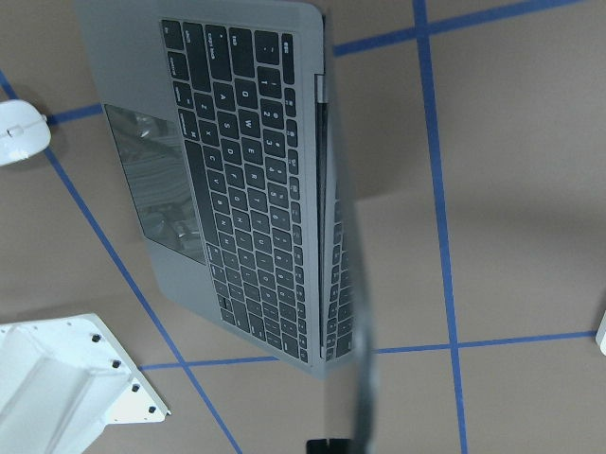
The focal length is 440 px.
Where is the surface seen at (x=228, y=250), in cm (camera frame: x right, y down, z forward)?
(-6.6, 1.9, 38.9)

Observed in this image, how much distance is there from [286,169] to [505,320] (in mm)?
377

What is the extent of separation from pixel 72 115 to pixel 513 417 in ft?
2.302

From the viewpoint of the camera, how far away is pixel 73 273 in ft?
1.920

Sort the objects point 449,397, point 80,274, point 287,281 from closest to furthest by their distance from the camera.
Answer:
1. point 287,281
2. point 80,274
3. point 449,397

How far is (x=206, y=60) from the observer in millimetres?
288

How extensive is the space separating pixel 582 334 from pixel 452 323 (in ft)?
0.512

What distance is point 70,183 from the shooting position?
49.7 centimetres

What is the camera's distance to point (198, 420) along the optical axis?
29.95 inches

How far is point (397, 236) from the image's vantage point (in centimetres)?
48.0

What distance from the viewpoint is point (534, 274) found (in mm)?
487

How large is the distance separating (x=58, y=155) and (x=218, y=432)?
1.792 ft

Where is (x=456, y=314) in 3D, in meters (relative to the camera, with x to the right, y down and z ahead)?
(0.187, 0.104, 0.535)

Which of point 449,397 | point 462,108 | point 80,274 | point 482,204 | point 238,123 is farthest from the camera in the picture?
point 449,397

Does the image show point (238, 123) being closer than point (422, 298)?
Yes

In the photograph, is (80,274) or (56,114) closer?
(56,114)

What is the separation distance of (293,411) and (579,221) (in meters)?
0.503

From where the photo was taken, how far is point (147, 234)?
50.3 centimetres

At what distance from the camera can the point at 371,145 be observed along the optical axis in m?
0.424

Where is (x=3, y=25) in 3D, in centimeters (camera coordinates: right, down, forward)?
(-27.9, -19.0, 40.6)

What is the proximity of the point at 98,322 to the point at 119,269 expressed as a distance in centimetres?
11.8

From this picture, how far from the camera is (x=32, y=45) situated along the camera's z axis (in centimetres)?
41.5

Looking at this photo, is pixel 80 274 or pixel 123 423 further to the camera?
pixel 123 423
